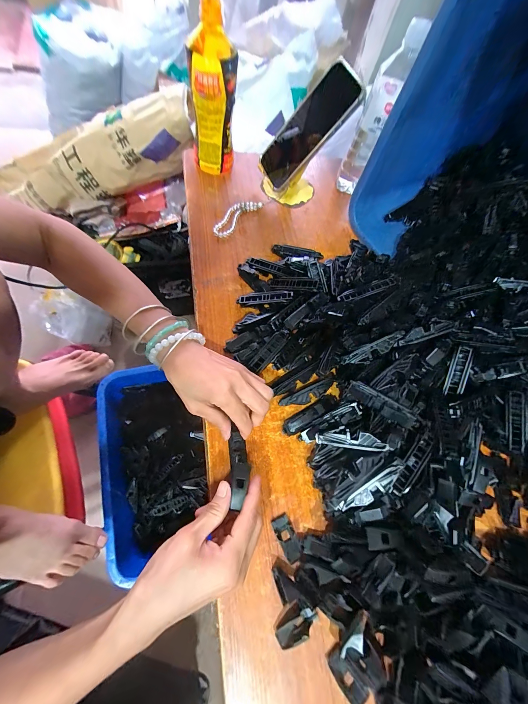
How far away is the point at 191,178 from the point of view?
45.6 centimetres

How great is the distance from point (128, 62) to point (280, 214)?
988 mm

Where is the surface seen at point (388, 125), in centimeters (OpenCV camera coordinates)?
(17.5, -31.9, 36.9)

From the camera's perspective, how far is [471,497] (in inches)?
11.37

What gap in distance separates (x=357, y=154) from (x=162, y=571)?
0.618 metres

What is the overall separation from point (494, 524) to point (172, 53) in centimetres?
140.5

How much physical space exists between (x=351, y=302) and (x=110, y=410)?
576mm

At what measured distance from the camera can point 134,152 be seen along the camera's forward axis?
0.633 m

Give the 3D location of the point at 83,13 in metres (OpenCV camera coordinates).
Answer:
(-0.603, -1.129, 0.873)

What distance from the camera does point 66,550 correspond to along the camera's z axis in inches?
15.05

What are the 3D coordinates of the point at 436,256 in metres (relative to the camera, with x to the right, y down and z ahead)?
(0.266, -0.147, 0.405)

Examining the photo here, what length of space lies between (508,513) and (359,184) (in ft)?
1.649

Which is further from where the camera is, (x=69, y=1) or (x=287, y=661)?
(x=69, y=1)

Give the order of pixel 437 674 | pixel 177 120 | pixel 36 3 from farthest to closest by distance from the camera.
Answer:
pixel 36 3 > pixel 177 120 > pixel 437 674

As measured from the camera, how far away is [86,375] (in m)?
0.507

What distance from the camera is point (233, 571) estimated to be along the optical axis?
19.9 centimetres

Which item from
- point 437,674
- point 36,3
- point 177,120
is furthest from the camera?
point 36,3

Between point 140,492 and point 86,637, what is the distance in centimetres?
41.8

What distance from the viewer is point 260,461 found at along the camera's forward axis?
301 millimetres

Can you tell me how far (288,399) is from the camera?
320 mm

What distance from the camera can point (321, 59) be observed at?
1.097 m

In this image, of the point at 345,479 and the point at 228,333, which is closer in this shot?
the point at 345,479

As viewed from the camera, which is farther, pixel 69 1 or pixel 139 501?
pixel 69 1
